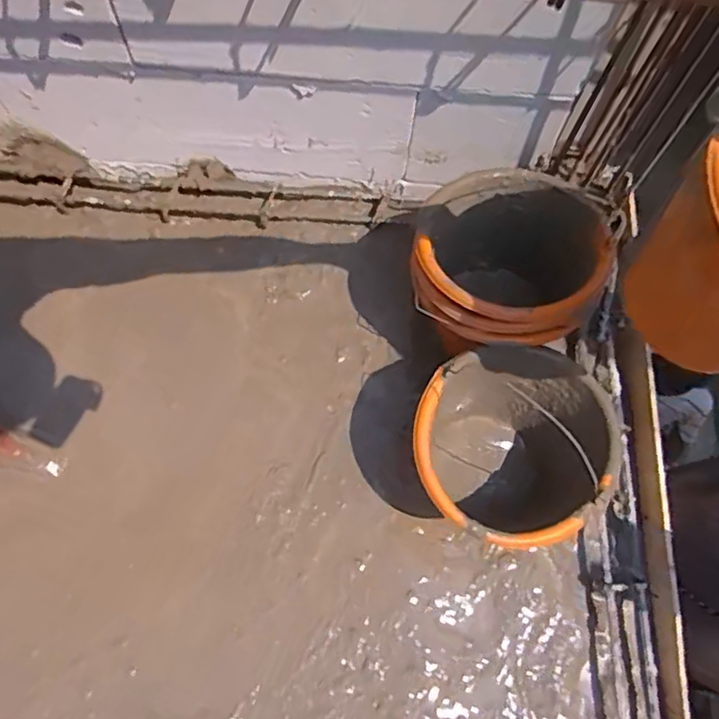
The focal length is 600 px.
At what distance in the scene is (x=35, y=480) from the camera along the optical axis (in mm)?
850

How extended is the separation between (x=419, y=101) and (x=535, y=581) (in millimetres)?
680

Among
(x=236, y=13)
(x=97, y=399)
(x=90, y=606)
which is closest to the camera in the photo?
(x=236, y=13)

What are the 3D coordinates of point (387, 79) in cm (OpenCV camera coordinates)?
(3.8, -37.5, 81.0)

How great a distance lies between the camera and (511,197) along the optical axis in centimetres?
86.8

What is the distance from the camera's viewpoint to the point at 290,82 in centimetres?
81.7

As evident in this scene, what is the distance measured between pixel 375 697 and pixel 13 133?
975 mm

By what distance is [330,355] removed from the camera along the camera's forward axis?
36.77 inches

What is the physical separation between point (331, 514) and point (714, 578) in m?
0.549

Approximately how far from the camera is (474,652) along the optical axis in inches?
31.08

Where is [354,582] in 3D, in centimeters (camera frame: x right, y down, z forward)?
(-0.7, 29.8, 80.7)

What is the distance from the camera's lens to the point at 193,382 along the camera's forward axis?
907mm

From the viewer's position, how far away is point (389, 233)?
96.5cm

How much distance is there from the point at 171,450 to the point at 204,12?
0.570 m

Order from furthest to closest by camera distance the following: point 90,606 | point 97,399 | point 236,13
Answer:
1. point 97,399
2. point 90,606
3. point 236,13

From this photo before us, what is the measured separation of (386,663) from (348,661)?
4.9 centimetres

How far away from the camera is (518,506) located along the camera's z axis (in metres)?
0.833

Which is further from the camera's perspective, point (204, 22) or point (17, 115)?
point (17, 115)

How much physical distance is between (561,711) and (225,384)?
63.4 cm

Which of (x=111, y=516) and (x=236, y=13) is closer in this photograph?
(x=236, y=13)

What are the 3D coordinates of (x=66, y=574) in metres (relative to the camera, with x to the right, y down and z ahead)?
(-0.393, 0.289, 0.811)

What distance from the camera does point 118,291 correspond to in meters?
0.938
